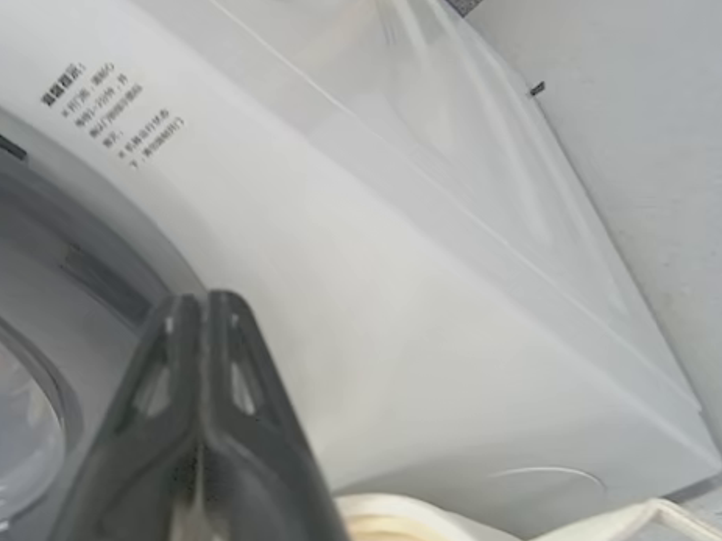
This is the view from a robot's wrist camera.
Does the camera see the surface at (440, 70) at a greater distance than the surface at (465, 164)?
1) No 2) Yes
Answer:
2
I'd like to know which is nearer the camera: the surface at (78, 290) or the surface at (577, 440).
1) the surface at (577, 440) 2) the surface at (78, 290)
Answer:
2
distance camera the surface at (61, 214)
1) 15.5 cm 2) 4.9 cm 3) 8.7 cm 4) 27.4 cm
Answer:
4
Where along the depth axis is the surface at (710, 264), counting from the camera?
1) 65.7 cm 2) 141.4 cm
Answer:
1
Tell me the distance from the viewpoint to the surface at (721, 435).
1) 88.6 cm 2) 38.6 cm 3) 134.3 cm 4) 58.5 cm
Answer:
4
What is the Euclidean distance between the surface at (465, 164) and the surface at (61, 214)?
1) 18.4 cm 2) 13.1 cm 3) 26.0 cm
Answer:
3
